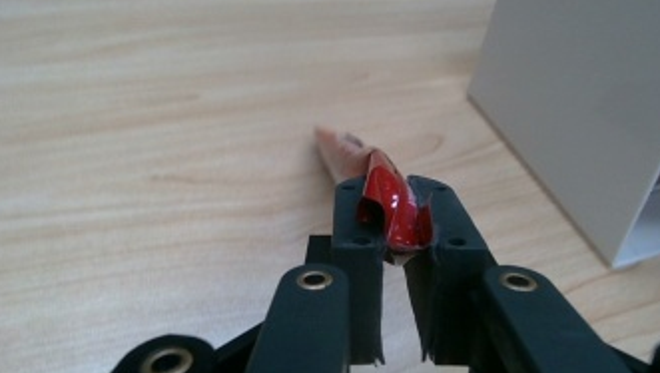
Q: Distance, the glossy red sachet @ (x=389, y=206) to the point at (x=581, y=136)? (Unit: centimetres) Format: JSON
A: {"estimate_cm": 12.7}
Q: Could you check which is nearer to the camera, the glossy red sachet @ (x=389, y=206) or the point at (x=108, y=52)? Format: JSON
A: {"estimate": "glossy red sachet @ (x=389, y=206)"}
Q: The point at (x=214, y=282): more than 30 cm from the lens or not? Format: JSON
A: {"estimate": false}
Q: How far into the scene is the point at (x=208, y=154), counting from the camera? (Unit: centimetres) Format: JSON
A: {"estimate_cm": 20.5}
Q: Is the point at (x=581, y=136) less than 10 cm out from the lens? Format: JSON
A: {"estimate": false}
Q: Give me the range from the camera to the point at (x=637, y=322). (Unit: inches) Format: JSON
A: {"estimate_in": 6.2}
